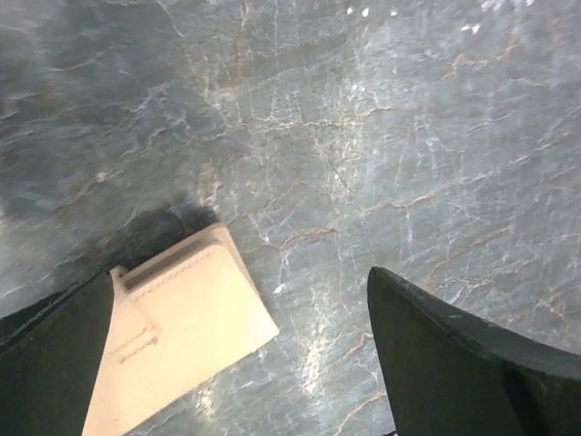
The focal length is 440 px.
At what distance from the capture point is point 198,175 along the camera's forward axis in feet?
0.59

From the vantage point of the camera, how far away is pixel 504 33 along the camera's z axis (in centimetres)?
21.9

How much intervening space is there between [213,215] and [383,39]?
10.3 centimetres

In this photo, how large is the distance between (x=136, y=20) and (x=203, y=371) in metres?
0.15

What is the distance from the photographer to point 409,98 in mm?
210

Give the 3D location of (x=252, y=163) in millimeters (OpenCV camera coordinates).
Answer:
(-17, -23, 188)

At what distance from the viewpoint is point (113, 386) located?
0.18m

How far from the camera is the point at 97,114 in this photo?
15.0 centimetres

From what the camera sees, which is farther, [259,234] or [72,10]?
[259,234]

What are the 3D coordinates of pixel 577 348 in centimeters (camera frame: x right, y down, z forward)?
(26.0, 11.9, 43.0)

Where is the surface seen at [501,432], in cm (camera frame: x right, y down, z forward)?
(3.4, 3.5, 7.5)

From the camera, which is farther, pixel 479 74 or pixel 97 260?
pixel 479 74

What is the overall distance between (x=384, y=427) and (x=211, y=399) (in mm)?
163

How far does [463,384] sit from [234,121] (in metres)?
0.12

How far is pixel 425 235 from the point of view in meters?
0.26

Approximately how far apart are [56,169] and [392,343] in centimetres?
12.6

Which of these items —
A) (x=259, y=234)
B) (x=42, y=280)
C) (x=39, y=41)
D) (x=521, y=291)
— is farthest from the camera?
(x=521, y=291)

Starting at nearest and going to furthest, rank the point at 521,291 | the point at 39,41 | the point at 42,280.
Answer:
the point at 39,41 < the point at 42,280 < the point at 521,291

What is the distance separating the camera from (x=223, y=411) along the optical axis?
253 millimetres

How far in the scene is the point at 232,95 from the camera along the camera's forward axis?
0.17 meters

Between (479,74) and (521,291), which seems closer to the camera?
(479,74)

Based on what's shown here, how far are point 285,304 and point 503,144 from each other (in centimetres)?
14.8

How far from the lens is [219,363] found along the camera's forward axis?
0.681 ft
